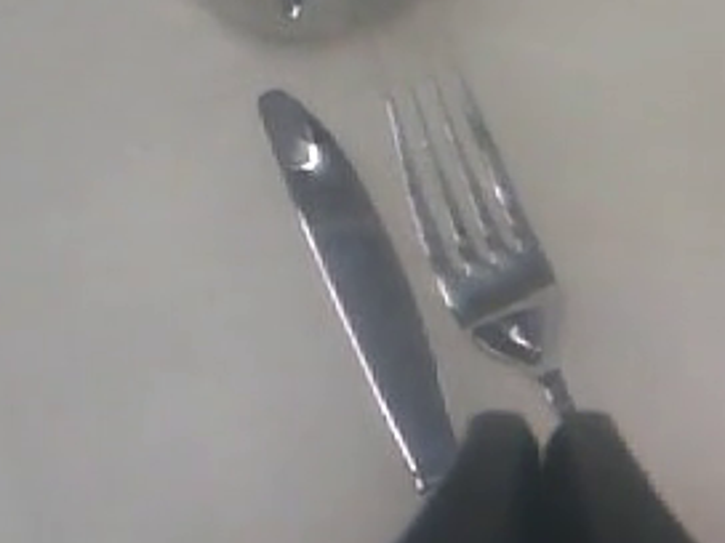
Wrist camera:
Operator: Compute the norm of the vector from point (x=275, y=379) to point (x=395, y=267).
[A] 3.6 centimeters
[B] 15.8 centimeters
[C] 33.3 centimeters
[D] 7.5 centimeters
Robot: A
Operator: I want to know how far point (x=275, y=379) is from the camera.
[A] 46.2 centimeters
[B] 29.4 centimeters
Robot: B
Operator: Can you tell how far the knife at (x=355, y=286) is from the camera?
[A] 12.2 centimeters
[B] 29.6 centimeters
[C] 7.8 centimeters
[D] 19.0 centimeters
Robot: B
